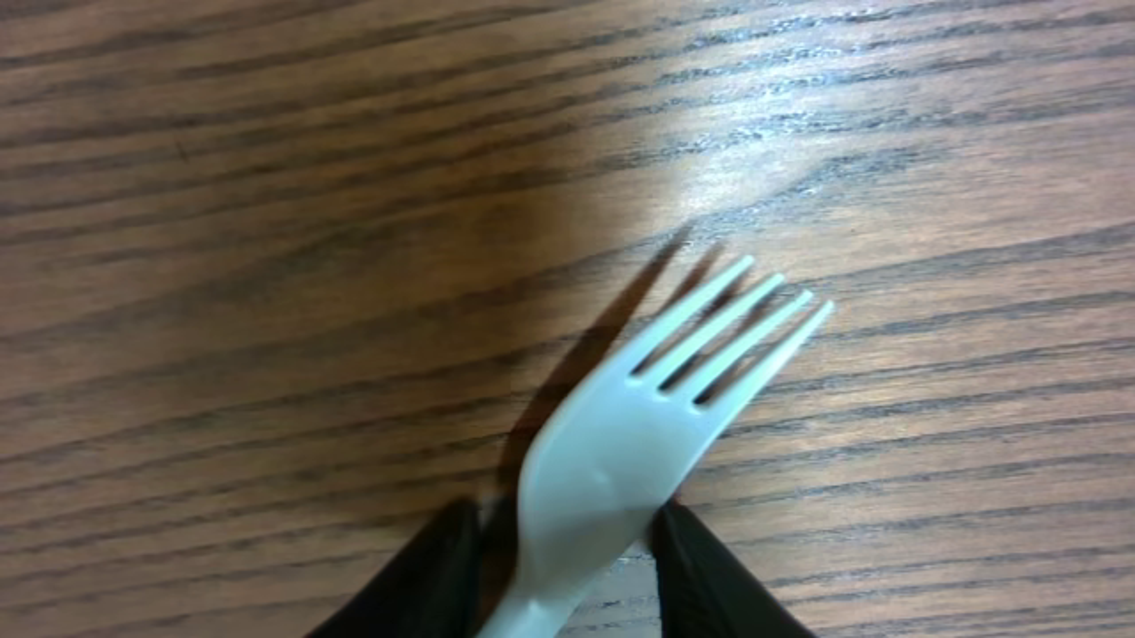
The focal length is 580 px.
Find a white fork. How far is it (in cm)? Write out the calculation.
Position in the image: (628, 433)
Opposite edges: (569, 397), (676, 488)
Size in the image = √((676 − 569)² + (488 − 397)²) = 140 px
Real size ≈ 2.3 cm
Distance from the camera = focal length × real size / size in the image = 580 × 2.3 / 140 = 9.5 cm
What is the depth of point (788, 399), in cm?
9.1
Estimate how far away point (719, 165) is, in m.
0.08
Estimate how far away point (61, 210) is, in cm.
8.4
